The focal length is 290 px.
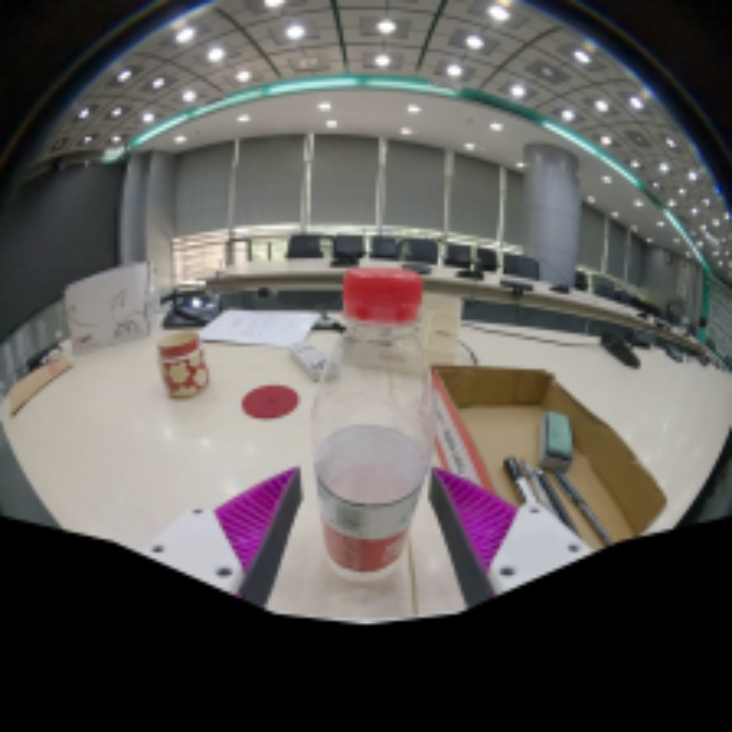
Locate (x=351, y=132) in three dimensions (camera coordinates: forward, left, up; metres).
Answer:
(3.775, 0.293, 4.111)

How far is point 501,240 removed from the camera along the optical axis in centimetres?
510.0

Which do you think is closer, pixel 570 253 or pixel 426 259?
pixel 570 253

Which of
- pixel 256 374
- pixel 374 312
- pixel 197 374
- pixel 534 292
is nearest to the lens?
pixel 374 312

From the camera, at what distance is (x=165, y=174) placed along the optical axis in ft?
10.060

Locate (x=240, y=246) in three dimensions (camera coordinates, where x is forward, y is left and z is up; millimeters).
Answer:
(4424, 2277, 2099)

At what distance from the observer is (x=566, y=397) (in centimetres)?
36.4

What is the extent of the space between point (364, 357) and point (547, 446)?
1.015 feet

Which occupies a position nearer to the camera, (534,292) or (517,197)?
(534,292)

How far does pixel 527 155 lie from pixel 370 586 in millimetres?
5202

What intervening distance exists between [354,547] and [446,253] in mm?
5307

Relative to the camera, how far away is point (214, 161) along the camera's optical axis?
360.0 centimetres

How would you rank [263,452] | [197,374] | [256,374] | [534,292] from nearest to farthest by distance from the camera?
[263,452]
[197,374]
[256,374]
[534,292]

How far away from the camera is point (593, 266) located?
502.9 cm

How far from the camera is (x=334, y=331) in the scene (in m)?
0.718

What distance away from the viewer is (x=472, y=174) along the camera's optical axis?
4.469 m

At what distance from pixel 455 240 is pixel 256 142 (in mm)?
4303

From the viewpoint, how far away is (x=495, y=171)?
174.85 inches

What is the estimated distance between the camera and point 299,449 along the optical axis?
0.333m

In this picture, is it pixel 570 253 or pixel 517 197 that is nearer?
pixel 570 253

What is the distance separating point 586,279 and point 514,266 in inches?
150.03

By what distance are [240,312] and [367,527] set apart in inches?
32.01

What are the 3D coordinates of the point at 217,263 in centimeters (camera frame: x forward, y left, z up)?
(449.3, 276.9, 186.5)
